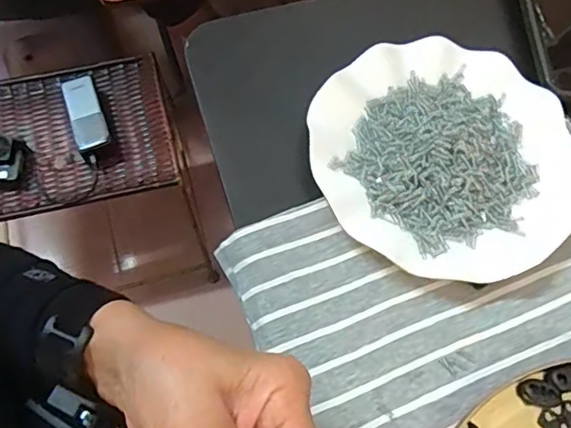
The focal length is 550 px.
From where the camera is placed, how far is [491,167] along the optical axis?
39.1 cm

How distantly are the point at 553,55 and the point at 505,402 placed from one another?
38.9 centimetres

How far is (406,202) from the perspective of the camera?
1.249 ft

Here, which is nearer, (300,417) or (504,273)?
(300,417)

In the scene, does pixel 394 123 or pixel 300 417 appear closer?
pixel 300 417

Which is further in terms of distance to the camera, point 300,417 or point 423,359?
point 423,359

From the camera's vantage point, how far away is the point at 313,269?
0.378 m

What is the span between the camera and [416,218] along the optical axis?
377 millimetres

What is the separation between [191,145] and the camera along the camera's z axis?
1.203 meters

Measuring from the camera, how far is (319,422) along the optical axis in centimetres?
34.7

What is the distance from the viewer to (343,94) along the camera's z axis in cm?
40.5

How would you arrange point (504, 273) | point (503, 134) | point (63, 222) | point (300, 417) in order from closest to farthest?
point (300, 417) → point (504, 273) → point (503, 134) → point (63, 222)

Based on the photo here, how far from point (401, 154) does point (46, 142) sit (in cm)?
67.0

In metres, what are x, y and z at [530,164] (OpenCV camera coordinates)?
(0.174, -0.037, 0.404)

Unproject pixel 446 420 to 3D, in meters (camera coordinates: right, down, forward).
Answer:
(0.096, 0.123, 0.353)

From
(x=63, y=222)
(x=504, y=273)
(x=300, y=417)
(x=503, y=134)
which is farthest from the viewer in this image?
(x=63, y=222)

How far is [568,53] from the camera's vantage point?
0.573 meters

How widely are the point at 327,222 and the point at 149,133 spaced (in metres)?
0.564

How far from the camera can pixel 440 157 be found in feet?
1.270

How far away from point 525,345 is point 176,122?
950mm

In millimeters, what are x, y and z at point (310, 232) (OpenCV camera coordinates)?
(16, 12, 384)

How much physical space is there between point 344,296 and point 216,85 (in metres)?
0.179
